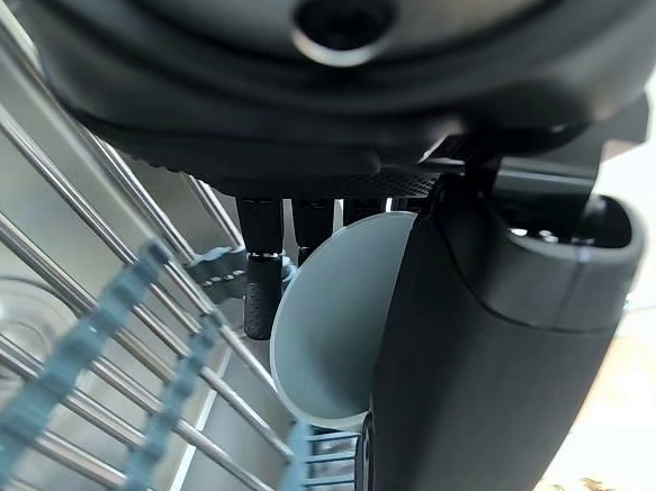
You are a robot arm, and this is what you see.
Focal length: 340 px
- Say the depth of the surface at (x=518, y=329).
- 5.9 cm
- Of the surface at (x=321, y=253) and the surface at (x=555, y=248), which lies nearer to the camera?
- the surface at (x=555, y=248)
- From the camera, how far is the surface at (x=411, y=375)?
- 7.3 cm
- please estimate depth for the surface at (x=582, y=369)
- 6.1 cm
- Tell me the distance between the camera and the surface at (x=465, y=417).
- 6.9 cm
- Can you measure the surface at (x=465, y=417) to the surface at (x=411, y=375)?
- 1.3 cm
